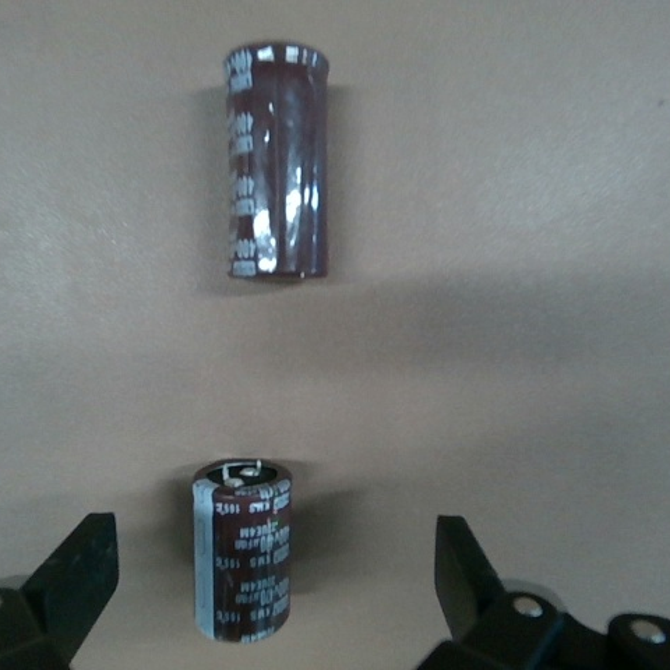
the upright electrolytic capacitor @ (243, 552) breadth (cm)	2.8
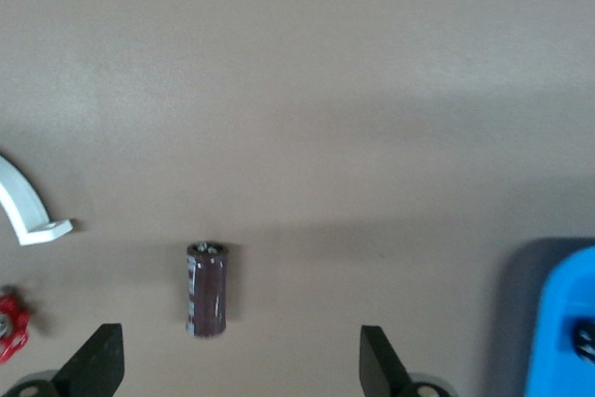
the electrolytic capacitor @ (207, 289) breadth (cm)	2.6
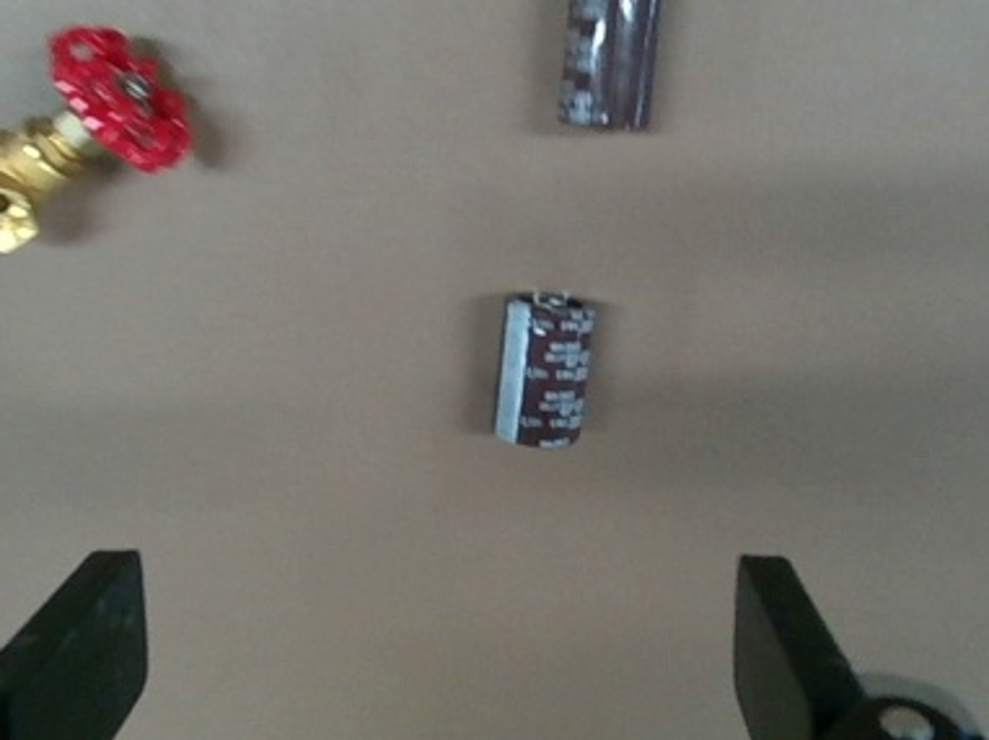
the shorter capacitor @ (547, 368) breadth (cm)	2.9
